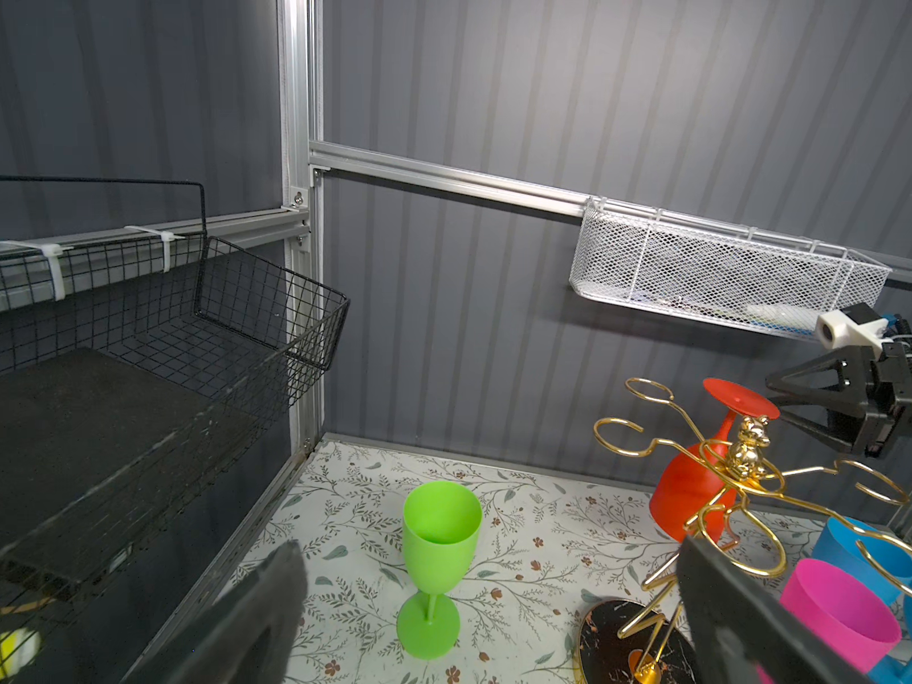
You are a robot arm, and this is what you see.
the rack at (x=186, y=300) L/R - left
TCP to the rack at (x=186, y=300) along tool axis - 12 inches
